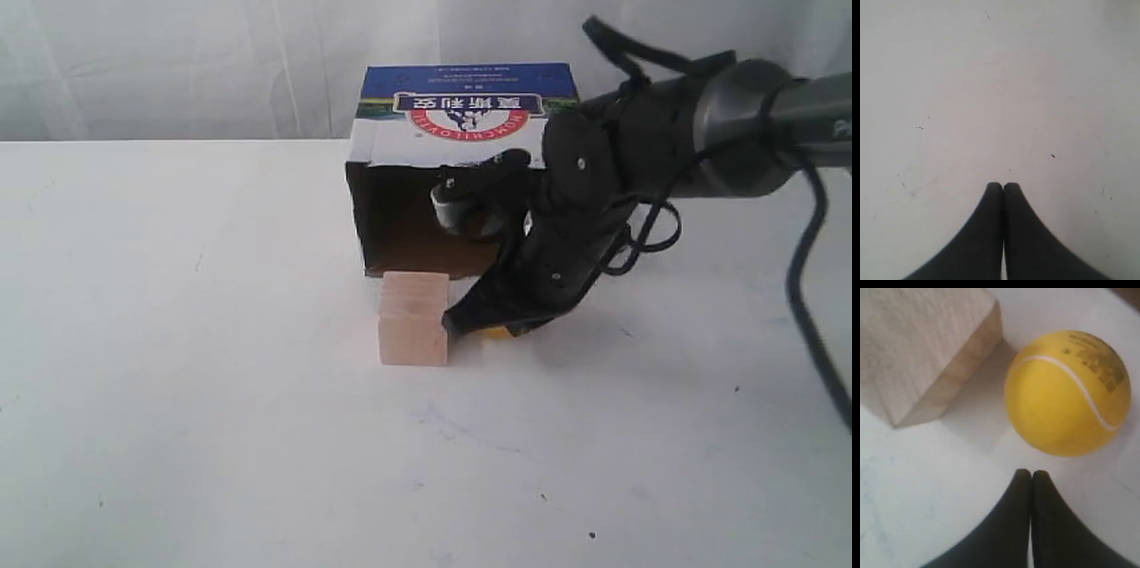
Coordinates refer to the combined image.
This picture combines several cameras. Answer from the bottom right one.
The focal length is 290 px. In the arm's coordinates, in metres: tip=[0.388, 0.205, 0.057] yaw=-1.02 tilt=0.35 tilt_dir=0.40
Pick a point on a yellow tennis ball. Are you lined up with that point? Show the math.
Yellow tennis ball: pixel (1068, 393)
Spot straight below the gripper: (1024, 468)
Error right in the image ≈ 0.012 m
Error up in the image ≈ 0.041 m
Image right, in the arm's axes = (cos(yaw), sin(yaw)) = (cos(-1.02), sin(-1.02)) = (0.523, -0.852)
Image up, in the arm's axes = (-sin(yaw), cos(yaw)) = (0.852, 0.523)
Move = error right * image right + error up * image up = 0.012 * (0.523, -0.852) + 0.041 * (0.852, 0.523) = (0.041, 0.011) m
New position = tip + move = (0.388, 0.205) + (0.041, 0.011) = (0.429, 0.216) m
Length of the move = sqrt(0.041^2 + 0.011^2) = 0.042 m
Lined up (within 0.02 m)? 0.042 >= 0.02, so no
